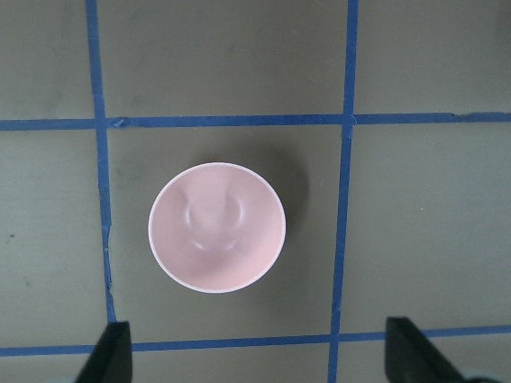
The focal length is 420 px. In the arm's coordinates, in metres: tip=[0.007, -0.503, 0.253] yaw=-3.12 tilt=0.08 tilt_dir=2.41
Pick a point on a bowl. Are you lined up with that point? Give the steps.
Bowl: at (217, 224)
Where the gripper would land: (223, 198)
Gap right in the image ≈ -0.007 m
Gap up in the image ≈ -0.028 m
Image right, in the arm's axes = (cos(yaw), sin(yaw)) = (cos(-3.12), sin(-3.12)) = (-1.000, -0.022)
Image up, in the arm's axes = (-sin(yaw), cos(yaw)) = (0.022, -1.000)
Move = gap right · image right + gap up · image up = -0.007 · (-1.000, -0.022) + (-0.028) · (0.022, -1.000) = (0.006, 0.028) m
Goal = tip + move = (0.007, -0.503) + (0.006, 0.028) = (0.013, -0.475) m
Distance to move = √(0.006² + 0.028²) = 0.029 m
Lined up (within 0.02 m)? 0.029 ≥ 0.02, so no
